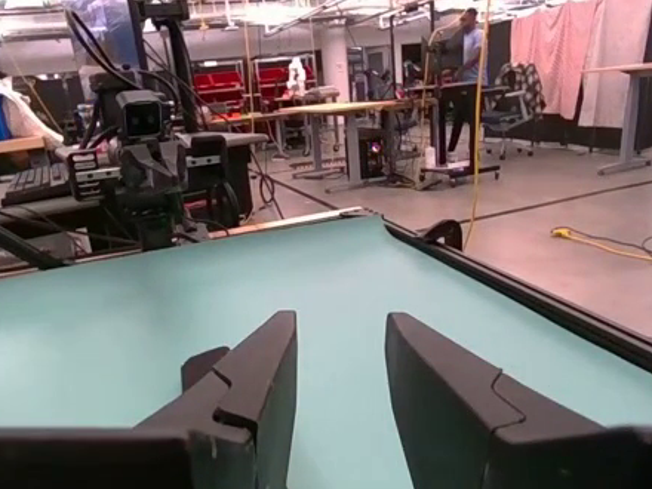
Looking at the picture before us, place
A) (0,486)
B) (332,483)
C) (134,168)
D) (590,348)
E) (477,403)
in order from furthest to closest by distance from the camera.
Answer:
(134,168) > (590,348) > (332,483) > (477,403) > (0,486)

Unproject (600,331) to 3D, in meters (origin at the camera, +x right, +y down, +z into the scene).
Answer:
(0.267, 0.085, 0.478)

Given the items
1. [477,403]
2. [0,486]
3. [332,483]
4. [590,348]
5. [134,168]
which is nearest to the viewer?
[0,486]

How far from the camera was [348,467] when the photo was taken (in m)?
0.344

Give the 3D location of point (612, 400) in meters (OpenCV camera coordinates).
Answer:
(0.232, 0.127, 0.398)

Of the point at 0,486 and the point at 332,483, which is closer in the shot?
the point at 0,486

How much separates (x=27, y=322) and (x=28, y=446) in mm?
656

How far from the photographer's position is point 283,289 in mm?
634

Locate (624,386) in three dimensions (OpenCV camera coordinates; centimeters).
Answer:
(25.2, 12.0, 41.5)

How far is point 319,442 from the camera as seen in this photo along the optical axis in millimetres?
368

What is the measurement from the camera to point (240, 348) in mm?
82

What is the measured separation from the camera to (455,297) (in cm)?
59.3

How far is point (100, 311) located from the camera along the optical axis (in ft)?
1.949

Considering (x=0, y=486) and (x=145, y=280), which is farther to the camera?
(x=145, y=280)

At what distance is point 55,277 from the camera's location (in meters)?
0.707

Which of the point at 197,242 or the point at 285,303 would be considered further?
the point at 197,242

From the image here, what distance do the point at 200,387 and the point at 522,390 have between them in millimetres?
46

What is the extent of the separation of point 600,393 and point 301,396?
251 millimetres

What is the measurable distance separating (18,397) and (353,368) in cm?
32.1

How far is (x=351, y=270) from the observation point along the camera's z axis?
2.236 feet

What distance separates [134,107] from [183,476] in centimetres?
57.8

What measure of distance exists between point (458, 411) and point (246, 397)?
2.9 centimetres

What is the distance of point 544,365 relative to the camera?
17.70 inches
